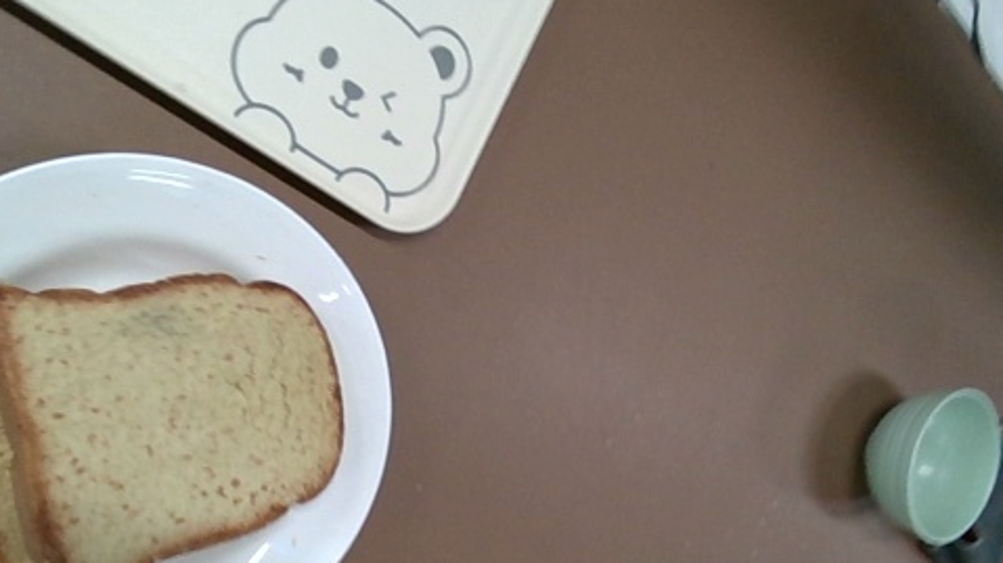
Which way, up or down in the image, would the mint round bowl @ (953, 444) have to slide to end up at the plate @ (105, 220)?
up
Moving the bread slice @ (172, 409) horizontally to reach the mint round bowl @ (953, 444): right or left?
right
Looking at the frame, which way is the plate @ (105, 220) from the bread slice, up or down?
up
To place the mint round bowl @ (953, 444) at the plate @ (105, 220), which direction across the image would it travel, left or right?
left
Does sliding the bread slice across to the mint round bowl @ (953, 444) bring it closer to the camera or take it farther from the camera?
farther
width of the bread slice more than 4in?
yes
